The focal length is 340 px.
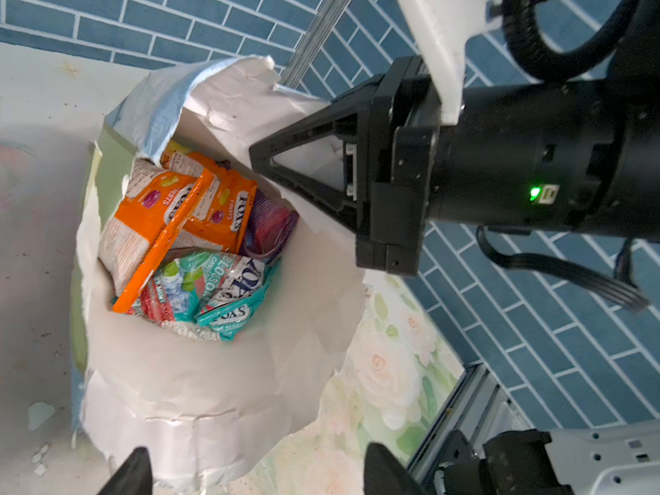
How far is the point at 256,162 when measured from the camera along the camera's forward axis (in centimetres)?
18.1

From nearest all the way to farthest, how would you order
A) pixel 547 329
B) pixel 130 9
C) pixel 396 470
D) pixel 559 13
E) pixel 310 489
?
pixel 396 470 < pixel 310 489 < pixel 130 9 < pixel 559 13 < pixel 547 329

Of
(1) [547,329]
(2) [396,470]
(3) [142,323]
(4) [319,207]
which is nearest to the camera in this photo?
(2) [396,470]

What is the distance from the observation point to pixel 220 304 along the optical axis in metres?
0.275

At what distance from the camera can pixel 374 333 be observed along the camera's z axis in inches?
22.48

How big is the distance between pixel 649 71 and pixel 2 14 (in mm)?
620

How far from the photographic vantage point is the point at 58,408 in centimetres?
23.0

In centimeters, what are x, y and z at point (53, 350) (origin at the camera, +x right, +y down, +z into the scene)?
(-23.8, 8.3, 24.6)

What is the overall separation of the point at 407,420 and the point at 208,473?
0.380 metres

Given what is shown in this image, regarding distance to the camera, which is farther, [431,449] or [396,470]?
[431,449]

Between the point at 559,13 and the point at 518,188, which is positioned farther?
the point at 559,13

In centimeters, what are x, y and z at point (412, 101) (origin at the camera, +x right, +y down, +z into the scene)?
(3.2, -5.7, 15.5)

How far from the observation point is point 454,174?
149 millimetres

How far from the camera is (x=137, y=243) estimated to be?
9.29 inches

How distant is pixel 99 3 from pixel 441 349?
0.781 metres

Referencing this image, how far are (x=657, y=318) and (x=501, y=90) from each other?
2.098ft

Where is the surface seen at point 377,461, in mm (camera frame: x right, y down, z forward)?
(11, 50, 87)

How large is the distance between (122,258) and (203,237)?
2.65 inches

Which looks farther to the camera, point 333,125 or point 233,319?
point 233,319

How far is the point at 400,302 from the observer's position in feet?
2.225

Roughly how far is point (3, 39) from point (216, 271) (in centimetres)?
46.4

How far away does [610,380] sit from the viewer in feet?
2.172

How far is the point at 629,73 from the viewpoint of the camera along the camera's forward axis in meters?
0.140
